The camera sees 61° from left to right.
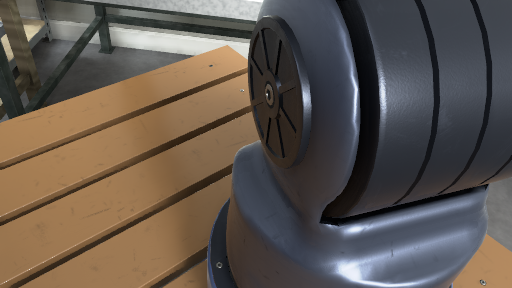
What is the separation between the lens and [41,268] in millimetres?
375

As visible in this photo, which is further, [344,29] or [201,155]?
[201,155]

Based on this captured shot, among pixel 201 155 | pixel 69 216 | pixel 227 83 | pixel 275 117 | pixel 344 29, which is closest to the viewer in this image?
pixel 344 29

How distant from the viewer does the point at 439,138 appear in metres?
0.180

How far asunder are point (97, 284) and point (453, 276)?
0.893 feet

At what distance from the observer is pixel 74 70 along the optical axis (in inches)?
78.89

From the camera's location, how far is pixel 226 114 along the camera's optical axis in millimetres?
539

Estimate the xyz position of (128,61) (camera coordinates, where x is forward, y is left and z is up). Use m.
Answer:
(2.094, 0.613, 0.396)

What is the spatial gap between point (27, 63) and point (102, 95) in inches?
50.52

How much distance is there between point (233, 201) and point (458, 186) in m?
0.136

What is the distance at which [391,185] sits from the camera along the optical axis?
0.188 m

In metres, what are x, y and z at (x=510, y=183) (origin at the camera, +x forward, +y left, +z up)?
(1.698, -0.992, -0.154)

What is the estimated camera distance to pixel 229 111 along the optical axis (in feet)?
1.783

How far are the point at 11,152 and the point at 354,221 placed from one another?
1.283ft

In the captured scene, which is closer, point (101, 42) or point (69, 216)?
point (69, 216)

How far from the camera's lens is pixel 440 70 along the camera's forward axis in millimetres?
171

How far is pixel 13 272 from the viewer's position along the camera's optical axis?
0.364 meters

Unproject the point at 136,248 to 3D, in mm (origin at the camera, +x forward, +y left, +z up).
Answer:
(390, 107, -94)

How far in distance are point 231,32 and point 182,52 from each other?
1.013 feet

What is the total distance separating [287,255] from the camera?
0.243m

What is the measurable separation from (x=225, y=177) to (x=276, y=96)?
259mm

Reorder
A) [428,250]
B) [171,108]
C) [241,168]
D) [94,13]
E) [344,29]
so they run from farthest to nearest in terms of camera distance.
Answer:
[94,13] → [171,108] → [241,168] → [428,250] → [344,29]

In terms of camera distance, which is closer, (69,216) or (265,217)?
(265,217)
